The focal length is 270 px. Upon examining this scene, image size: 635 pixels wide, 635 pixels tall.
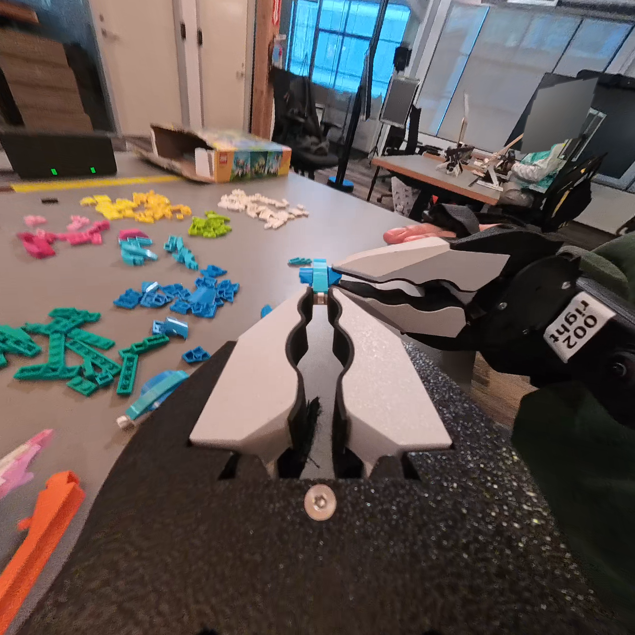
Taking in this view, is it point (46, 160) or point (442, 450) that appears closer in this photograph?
point (442, 450)

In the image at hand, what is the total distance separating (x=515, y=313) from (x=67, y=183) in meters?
0.589

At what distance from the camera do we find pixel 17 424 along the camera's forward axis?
15.0cm

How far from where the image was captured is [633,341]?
0.135 meters

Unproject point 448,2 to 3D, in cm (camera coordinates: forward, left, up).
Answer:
(494.4, -244.0, 585.2)

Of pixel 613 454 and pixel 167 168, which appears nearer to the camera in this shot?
pixel 613 454

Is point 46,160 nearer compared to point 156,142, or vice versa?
point 46,160

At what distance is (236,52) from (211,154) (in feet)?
16.643

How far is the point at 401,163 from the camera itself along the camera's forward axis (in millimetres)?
1676

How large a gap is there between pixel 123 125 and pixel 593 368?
465.7cm

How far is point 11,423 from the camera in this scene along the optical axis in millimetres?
150

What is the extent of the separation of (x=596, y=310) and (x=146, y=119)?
4.765m

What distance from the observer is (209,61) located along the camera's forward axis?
3.694 metres

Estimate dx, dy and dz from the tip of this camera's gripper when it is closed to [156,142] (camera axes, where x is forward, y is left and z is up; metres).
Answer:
(0.411, 0.341, 0.355)

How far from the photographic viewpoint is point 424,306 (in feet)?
0.570

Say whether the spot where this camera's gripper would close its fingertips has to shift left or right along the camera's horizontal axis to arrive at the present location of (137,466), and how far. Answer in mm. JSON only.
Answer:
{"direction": "left", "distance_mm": 40}

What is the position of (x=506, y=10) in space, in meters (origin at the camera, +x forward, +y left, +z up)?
(4.711, -3.342, 5.430)

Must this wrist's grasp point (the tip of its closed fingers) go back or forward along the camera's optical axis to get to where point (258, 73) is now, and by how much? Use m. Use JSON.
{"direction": "forward", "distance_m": 2.826}

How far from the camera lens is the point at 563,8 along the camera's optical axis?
4.281m

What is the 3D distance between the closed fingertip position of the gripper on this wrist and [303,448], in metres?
0.104

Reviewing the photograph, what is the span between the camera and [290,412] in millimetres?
71

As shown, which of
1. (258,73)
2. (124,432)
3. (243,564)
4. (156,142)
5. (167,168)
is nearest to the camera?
(243,564)

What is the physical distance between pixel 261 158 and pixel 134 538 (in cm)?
71.3

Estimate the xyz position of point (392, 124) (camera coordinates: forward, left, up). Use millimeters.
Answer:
(2310, -652, 1676)

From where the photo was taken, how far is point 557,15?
174.76 inches

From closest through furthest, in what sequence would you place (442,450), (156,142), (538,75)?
1. (442,450)
2. (156,142)
3. (538,75)

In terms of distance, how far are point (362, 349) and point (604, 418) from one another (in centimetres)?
20.7
